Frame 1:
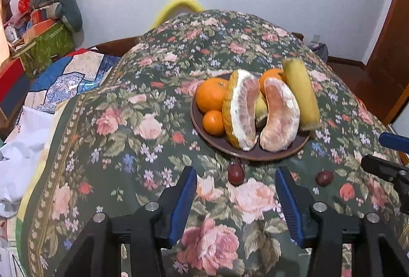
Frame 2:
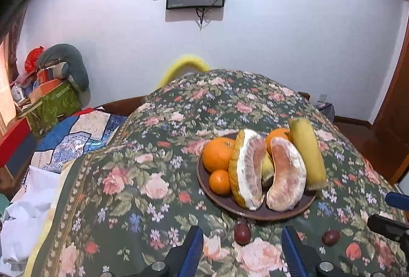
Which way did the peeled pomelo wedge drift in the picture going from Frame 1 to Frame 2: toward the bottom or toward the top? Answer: toward the bottom
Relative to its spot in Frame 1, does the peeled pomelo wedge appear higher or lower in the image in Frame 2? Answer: lower
